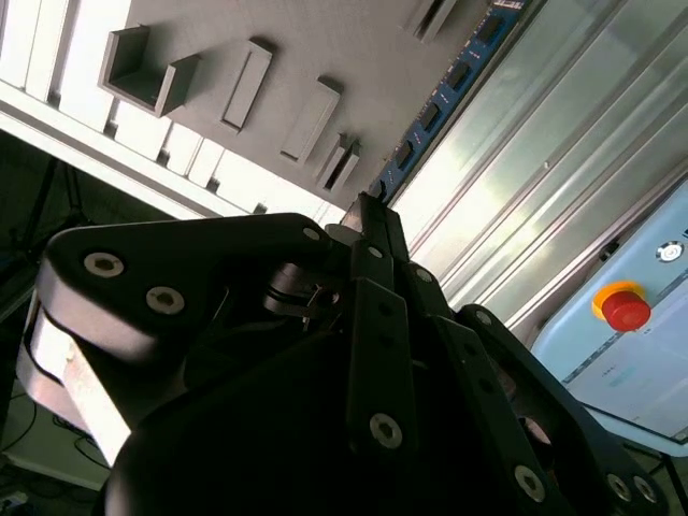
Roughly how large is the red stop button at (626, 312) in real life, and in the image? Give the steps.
Real size ≈ 3.0 cm
Edge pixels: (610, 296), (641, 327)
Size in pixels = √((641 − 610)² + (327 − 296)²) = 44 px
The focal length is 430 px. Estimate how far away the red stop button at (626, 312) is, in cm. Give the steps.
Depth = focal length × real size / size in pixels = 430 × 3.0 / 44 = 29.3 cm
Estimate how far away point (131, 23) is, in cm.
25.8
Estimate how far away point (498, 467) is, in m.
0.067
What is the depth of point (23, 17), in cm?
26.5
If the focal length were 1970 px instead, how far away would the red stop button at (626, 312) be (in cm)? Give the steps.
Depth = focal length × real size / size in pixels = 1970 × 3.0 / 44 = 134.3 cm
